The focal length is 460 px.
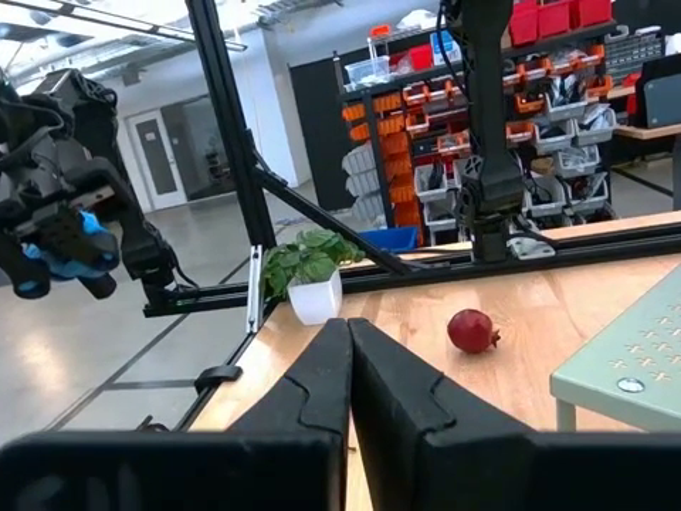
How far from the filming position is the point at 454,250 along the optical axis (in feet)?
2.72

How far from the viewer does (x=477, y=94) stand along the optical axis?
2.045 feet

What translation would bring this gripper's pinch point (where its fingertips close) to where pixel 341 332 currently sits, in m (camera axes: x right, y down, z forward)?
(-0.001, -0.003, -0.014)

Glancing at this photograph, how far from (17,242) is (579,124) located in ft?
7.43

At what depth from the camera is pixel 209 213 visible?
502.4cm

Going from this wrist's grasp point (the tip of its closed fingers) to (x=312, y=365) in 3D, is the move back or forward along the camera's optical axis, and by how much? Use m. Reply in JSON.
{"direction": "back", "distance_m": 0.032}

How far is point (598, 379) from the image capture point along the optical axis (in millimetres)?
208

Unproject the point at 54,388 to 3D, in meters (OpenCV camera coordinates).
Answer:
(-1.668, 0.775, 2.514)

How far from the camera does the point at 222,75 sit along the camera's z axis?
0.69 m

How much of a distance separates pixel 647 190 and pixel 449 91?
6.191 ft

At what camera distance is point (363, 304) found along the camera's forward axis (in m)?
0.72

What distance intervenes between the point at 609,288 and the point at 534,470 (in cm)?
66.0

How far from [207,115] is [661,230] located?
16.619 ft

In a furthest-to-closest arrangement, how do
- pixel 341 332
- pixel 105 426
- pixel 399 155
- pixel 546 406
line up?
pixel 399 155 → pixel 105 426 → pixel 546 406 → pixel 341 332

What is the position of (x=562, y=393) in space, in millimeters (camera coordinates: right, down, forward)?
(101, 63, 217)

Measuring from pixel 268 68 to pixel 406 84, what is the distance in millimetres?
2985

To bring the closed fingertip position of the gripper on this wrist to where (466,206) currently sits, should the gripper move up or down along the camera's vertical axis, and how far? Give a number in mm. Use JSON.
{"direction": "up", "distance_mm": 93}

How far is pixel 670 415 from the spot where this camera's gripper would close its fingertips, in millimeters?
149

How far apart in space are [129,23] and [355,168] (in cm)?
331.7

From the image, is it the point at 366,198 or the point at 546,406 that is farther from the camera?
the point at 366,198

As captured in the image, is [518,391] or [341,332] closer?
[341,332]

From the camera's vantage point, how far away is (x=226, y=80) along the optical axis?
2.280ft

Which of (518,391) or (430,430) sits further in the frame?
(518,391)

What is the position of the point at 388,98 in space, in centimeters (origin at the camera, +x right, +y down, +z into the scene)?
(25.9, -87.1, 258.2)

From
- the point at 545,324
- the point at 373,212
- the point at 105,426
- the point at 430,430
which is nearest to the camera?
the point at 430,430

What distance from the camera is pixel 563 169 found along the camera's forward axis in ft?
7.12

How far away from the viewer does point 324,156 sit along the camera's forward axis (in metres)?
4.52
